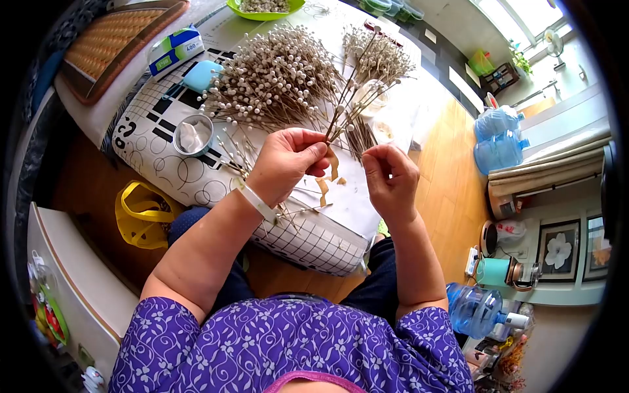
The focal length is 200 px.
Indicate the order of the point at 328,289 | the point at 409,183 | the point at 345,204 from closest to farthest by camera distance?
the point at 409,183, the point at 345,204, the point at 328,289

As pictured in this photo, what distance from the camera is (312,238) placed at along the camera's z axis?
36.6 centimetres

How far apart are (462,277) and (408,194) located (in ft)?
3.81

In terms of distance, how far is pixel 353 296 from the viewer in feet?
1.37

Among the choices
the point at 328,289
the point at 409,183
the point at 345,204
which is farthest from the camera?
the point at 328,289

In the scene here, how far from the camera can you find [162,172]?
323mm

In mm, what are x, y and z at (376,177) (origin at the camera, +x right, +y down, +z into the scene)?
(82, -21, 243)

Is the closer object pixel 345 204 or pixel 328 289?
pixel 345 204

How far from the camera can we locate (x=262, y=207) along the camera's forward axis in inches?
8.74

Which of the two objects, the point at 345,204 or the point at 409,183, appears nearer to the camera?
the point at 409,183

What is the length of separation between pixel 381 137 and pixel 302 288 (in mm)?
636

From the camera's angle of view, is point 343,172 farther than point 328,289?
No

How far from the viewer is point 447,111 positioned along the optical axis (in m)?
1.08

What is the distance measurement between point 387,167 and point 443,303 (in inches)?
10.66

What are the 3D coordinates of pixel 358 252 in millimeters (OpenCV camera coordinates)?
(98, 119, 392)

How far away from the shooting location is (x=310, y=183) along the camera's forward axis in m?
0.38

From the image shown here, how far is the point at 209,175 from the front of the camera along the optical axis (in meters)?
0.34

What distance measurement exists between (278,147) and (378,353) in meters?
0.27

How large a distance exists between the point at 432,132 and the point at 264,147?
44.09 inches

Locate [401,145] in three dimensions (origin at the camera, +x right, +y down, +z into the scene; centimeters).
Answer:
(22.6, -12.0, 45.3)

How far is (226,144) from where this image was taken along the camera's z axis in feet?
1.16

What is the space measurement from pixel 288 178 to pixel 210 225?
4.34 inches

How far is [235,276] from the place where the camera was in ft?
1.03
